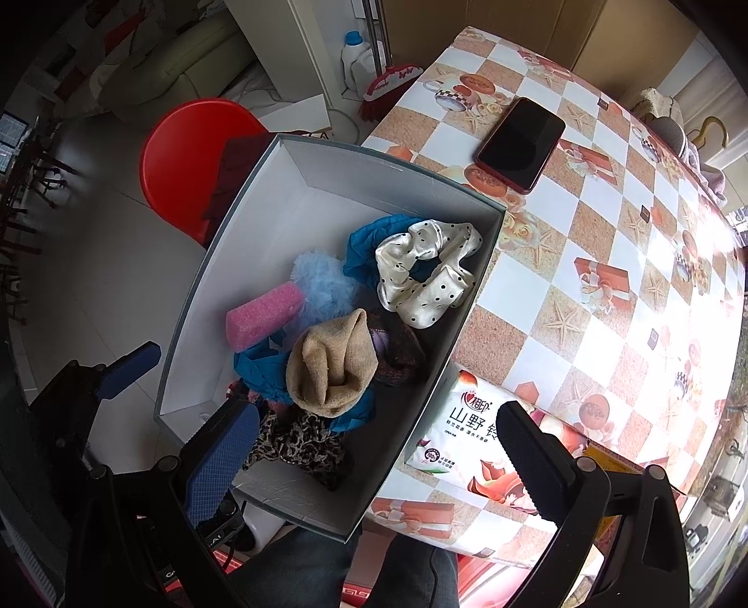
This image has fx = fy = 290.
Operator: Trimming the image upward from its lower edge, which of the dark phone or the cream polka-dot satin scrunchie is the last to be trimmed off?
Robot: The dark phone
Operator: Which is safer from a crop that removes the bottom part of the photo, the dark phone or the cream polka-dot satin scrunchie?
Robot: The dark phone
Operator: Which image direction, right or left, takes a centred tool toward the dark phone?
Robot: Right
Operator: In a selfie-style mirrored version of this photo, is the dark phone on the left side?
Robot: Yes
